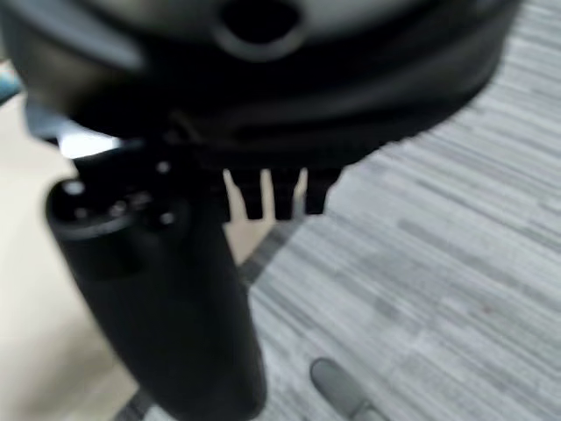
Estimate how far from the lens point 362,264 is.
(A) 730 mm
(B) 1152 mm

A

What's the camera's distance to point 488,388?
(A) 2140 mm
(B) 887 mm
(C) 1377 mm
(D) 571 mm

D

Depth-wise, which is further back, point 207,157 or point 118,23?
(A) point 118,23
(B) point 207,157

B

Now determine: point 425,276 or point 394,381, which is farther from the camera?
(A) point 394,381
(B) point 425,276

B

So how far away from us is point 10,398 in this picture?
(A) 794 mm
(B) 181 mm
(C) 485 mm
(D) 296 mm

D

